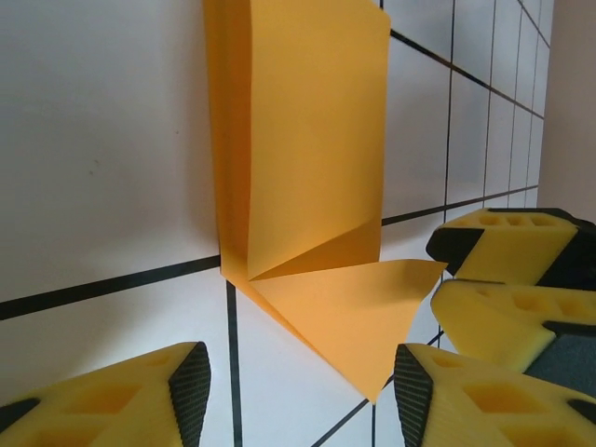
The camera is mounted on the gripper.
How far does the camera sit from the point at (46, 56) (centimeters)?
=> Its depth is about 8.1 centimeters.
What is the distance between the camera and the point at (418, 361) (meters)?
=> 0.079 meters.
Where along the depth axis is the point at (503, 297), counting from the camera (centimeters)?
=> About 12.9 centimeters from the camera.
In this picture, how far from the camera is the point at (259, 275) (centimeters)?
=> Roughly 12.6 centimeters.
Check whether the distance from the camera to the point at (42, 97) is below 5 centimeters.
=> nope
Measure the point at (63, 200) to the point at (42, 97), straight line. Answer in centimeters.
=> Just about 2.3 centimeters.
